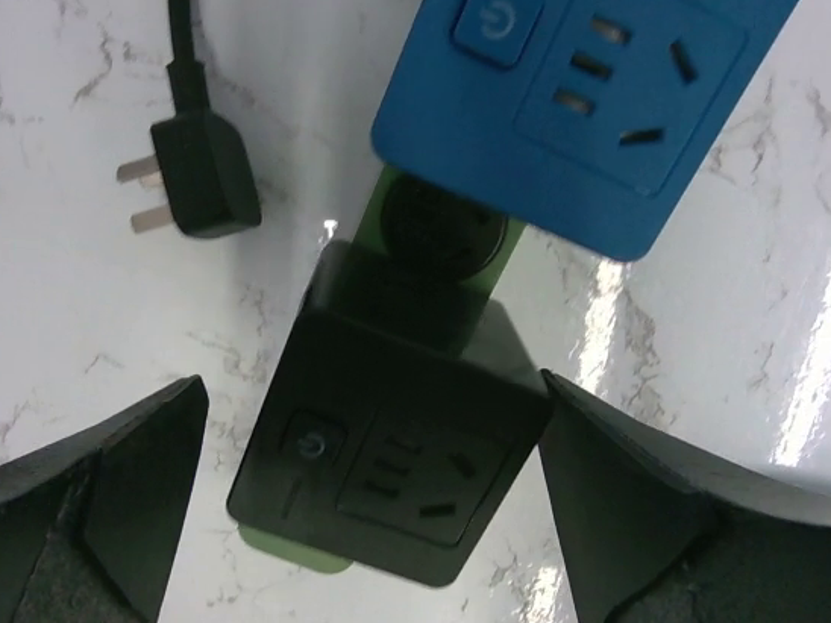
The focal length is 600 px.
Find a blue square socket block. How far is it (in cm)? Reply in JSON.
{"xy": [569, 79], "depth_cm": 10.4}
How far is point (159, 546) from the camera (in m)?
0.118
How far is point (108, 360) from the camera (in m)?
0.229
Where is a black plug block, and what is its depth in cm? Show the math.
Pixel: (404, 417)
Endpoints: (276, 375), (519, 470)
Size in pixels = √((519 − 276)² + (470 − 375)²) = 261 px
Actual size ≈ 5.7 cm
Distance from the camera = focal length × actual size ÷ size in pixels = 600 × 5.7 ÷ 261 = 13.1 cm
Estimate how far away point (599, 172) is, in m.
0.109
